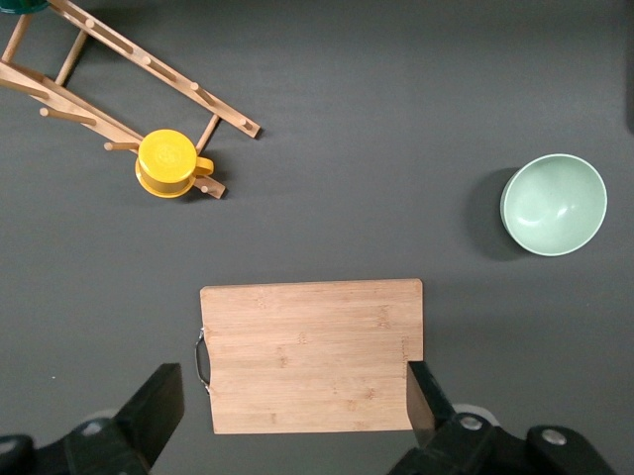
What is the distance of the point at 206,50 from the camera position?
54.1cm

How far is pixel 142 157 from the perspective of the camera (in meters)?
0.445

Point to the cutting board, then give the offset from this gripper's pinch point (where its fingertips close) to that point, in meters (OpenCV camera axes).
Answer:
(312,355), offset (-0.001, 0.111, 0.420)

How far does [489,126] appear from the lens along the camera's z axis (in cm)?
54.3

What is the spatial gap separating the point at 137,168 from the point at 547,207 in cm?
56.6

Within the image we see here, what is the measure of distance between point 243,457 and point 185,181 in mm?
453

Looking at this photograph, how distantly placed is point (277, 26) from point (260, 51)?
0.043m

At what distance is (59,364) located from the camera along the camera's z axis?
610 millimetres

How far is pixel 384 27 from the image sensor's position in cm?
53.0

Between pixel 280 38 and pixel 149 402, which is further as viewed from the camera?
pixel 280 38

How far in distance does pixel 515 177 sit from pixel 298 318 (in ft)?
1.176

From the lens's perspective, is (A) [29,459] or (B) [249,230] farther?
(B) [249,230]

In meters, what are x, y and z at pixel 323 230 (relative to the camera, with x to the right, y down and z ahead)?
(0.005, -0.017, 0.570)

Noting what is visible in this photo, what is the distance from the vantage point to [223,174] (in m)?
0.564

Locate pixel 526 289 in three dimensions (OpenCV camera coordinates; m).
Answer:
(0.310, 0.072, 0.572)

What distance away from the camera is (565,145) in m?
0.544

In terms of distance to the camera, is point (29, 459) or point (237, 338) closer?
point (29, 459)

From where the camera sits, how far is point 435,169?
0.554 meters
